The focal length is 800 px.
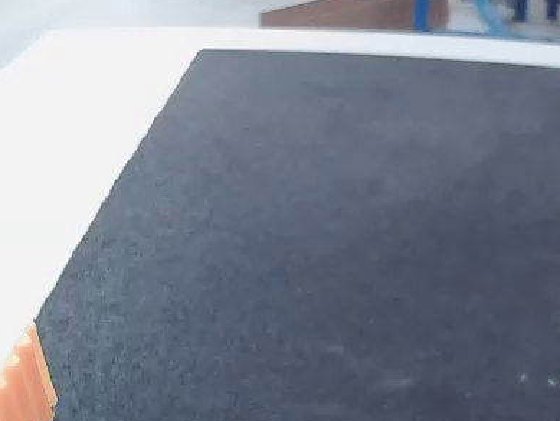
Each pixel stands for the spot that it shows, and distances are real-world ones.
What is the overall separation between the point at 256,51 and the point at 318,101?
0.195m

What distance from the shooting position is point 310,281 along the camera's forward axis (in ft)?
1.661

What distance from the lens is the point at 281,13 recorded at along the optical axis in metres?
2.619

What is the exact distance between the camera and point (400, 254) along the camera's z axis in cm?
53.7

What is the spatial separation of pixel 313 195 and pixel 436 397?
0.247 meters

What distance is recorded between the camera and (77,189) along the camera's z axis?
0.650 m

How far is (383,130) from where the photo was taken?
2.417 ft

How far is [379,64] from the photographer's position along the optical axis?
93.0 centimetres

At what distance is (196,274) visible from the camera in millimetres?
515

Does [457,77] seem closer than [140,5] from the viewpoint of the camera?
Yes

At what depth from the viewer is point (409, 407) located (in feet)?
1.308

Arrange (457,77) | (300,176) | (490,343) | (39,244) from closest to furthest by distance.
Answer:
(490,343) < (39,244) < (300,176) < (457,77)

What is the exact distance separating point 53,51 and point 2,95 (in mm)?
172

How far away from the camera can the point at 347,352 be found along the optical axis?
44.0 cm

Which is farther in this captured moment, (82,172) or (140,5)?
(140,5)

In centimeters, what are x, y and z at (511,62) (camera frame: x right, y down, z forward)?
(28.9, -18.6, 95.3)

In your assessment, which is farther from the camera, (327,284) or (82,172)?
(82,172)

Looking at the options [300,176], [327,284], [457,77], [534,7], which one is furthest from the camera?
[534,7]

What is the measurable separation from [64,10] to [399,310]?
4078 millimetres

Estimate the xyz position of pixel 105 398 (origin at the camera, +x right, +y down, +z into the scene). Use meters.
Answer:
(-0.095, 0.099, 0.404)

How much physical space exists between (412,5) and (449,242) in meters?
2.490

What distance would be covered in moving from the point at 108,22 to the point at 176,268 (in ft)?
11.788

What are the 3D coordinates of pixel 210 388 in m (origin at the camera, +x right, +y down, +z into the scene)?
(-0.038, 0.094, 0.413)
